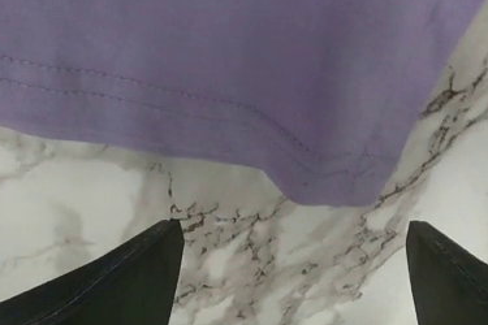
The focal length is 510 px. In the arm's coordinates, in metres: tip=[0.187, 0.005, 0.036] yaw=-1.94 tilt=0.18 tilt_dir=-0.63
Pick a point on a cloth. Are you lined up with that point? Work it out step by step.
Cloth: at (262, 8)
Spot straight below the gripper: (293, 172)
Gap right in the picture ~ -0.006 m
Gap up in the picture ~ 0.058 m
Picture right, in the arm's axes = (cos(yaw), sin(yaw)) = (cos(-1.94), sin(-1.94)) = (-0.361, -0.933)
Picture up, in the arm's axes = (-sin(yaw), cos(yaw)) = (0.933, -0.361)
Move = gap right * picture right + gap up * picture up = -0.006 * (-0.361, -0.933) + 0.058 * (0.933, -0.361) = (0.056, -0.015) m
New position = tip + move = (0.187, 0.005) + (0.056, -0.015) = (0.243, -0.010) m
Distance to move = sqrt(0.056**2 + (-0.015)**2) = 0.058 m
Lined up (within 0.02 m)? 0.058 >= 0.02, so no
